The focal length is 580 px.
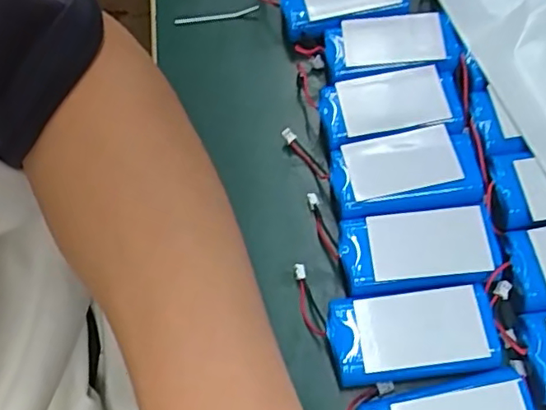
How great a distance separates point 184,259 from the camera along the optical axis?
0.683 feet

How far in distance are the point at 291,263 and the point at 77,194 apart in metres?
0.102

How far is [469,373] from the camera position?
0.779 ft

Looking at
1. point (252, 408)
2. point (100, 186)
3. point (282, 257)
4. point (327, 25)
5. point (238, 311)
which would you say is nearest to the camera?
point (252, 408)

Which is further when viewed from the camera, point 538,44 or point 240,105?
point 240,105

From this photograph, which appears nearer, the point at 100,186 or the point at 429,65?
the point at 100,186

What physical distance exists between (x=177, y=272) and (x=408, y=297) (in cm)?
10.3

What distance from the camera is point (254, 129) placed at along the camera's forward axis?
321 millimetres

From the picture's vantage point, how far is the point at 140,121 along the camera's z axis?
23.8 centimetres

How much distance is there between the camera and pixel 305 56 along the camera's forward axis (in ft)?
1.029

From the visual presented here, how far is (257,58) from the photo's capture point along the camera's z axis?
1.112 feet

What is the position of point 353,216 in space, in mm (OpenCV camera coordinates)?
(37, 6, 269)

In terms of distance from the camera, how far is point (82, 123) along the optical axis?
9.39 inches

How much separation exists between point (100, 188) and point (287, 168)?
0.104 m

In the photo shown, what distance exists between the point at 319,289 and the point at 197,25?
178 millimetres

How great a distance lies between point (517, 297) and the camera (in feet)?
0.833

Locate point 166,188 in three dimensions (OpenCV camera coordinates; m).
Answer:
(-0.042, -0.006, 0.229)

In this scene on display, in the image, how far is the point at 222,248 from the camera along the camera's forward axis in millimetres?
222

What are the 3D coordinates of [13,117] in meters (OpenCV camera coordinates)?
(-0.108, -0.037, 0.242)

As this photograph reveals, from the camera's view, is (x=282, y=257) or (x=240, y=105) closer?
(x=282, y=257)

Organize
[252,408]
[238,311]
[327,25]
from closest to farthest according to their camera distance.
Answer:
[252,408] < [238,311] < [327,25]

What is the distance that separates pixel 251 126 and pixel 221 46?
6.4 centimetres

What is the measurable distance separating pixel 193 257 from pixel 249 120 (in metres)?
0.133
